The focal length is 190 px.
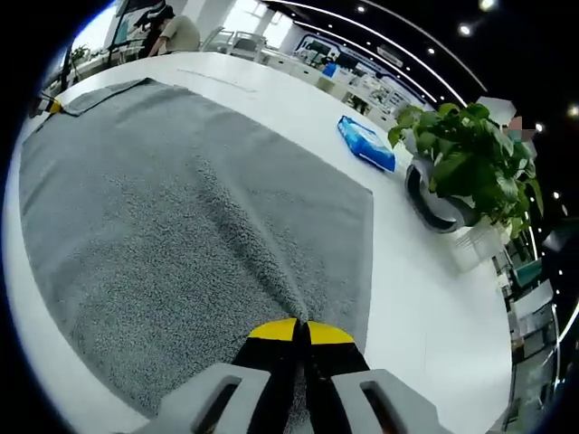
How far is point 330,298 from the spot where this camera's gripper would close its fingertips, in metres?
0.016

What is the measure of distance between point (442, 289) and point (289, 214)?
10.47 inches

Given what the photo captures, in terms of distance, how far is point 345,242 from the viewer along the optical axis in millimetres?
179

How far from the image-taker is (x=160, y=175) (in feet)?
0.425

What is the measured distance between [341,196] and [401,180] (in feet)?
0.926

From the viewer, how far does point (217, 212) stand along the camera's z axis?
0.443ft

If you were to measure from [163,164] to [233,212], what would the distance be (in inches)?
3.49

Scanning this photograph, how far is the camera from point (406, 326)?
0.513ft

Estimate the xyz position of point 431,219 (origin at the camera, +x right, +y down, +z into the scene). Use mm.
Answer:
(272, -24, 319)

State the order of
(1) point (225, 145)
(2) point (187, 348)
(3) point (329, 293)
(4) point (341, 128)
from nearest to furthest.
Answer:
(2) point (187, 348), (3) point (329, 293), (1) point (225, 145), (4) point (341, 128)

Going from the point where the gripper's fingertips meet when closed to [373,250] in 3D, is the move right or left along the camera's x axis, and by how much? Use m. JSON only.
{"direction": "right", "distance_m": 0.071}

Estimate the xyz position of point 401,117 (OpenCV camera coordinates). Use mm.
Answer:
(257, -280, 363)

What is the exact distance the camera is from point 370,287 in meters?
0.163

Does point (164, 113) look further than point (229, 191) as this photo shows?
Yes

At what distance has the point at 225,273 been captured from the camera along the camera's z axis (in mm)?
114

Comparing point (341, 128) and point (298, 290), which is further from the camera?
point (341, 128)

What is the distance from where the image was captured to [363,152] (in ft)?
1.115

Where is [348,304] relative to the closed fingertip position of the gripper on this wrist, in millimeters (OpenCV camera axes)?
(29, 2, 11)

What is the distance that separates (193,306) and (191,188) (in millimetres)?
94

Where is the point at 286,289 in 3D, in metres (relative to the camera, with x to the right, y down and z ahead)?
(-0.007, 0.039, 0.123)

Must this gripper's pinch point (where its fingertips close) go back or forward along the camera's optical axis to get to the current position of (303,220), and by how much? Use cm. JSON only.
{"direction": "forward", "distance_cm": 4.5}

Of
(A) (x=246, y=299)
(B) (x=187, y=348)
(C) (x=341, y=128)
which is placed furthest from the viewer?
(C) (x=341, y=128)

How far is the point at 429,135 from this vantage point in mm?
278

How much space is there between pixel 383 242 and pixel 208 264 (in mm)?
192

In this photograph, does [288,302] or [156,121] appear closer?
[288,302]

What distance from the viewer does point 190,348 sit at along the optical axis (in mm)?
78

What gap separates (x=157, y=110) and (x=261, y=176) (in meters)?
0.198
